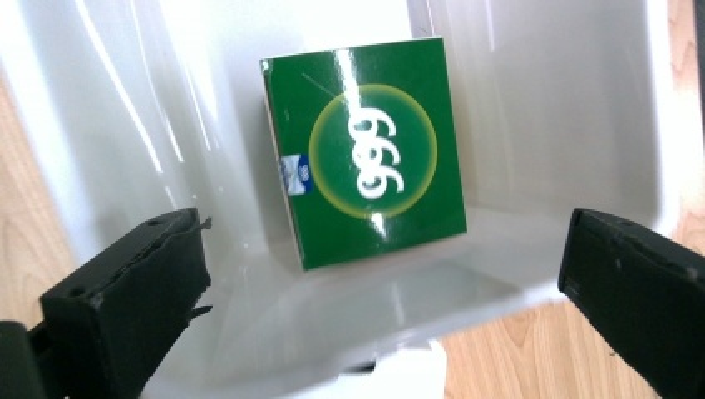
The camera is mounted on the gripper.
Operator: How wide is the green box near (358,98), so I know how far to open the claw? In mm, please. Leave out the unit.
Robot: 76
